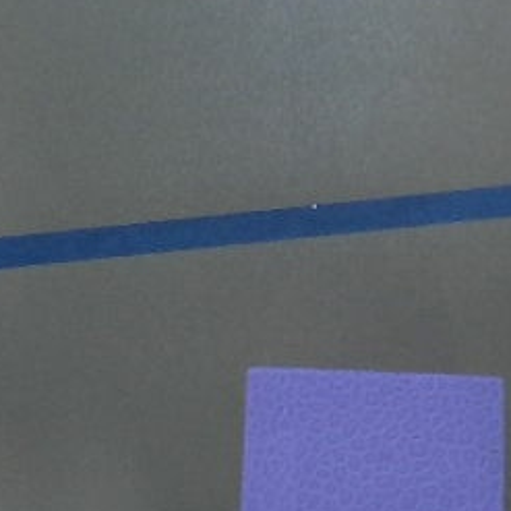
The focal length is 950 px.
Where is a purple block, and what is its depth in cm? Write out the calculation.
Position in the image: (369, 468)
Endpoints: (245, 468), (501, 468)
Span in pixels = 501 − 245 = 256 px
Actual span ≈ 6.0 cm
Distance = focal length × actual span / span in pixels = 950 × 6.0 / 256 = 22.3 cm
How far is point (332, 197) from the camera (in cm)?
29.6
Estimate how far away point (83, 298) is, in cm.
29.3
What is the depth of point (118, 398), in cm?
28.8
